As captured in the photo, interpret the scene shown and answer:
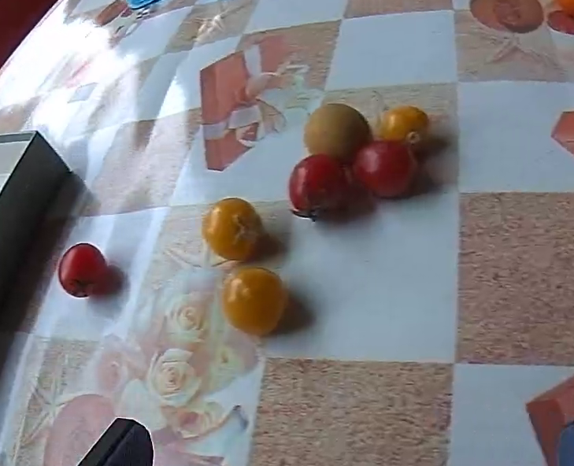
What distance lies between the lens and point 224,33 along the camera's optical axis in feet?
0.97

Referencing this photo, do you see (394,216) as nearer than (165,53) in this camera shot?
Yes

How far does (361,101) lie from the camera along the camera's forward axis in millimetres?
216

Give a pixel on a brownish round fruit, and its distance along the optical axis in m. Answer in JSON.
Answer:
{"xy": [337, 131], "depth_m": 0.181}

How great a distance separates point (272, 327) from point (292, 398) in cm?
2.5

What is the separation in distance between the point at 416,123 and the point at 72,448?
0.19 metres

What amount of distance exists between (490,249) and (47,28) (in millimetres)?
501

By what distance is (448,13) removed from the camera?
238mm

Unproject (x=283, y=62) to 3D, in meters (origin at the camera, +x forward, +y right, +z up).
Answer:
(0.254, -0.004, 0.093)

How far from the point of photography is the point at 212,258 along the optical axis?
0.19 m

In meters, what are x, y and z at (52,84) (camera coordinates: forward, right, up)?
(0.359, -0.198, 0.127)

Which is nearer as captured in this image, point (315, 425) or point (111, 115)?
point (315, 425)

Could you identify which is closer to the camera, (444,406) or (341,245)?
(444,406)

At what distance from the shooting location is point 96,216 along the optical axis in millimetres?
237

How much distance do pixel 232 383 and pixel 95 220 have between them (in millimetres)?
124

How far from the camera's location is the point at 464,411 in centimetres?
12.8

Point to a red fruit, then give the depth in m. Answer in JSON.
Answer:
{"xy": [81, 269], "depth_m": 0.195}

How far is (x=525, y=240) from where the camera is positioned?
0.15 m

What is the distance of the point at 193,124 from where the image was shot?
248 millimetres
